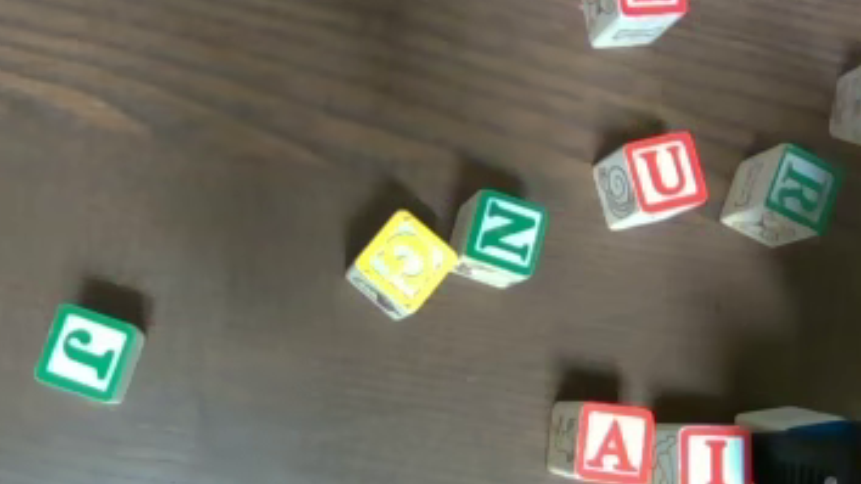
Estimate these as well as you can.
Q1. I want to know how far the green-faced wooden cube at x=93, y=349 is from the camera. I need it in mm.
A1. The camera is 291 mm from the green-faced wooden cube at x=93, y=349.

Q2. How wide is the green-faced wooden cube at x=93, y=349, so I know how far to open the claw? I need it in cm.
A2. That'd be about 3.3 cm.

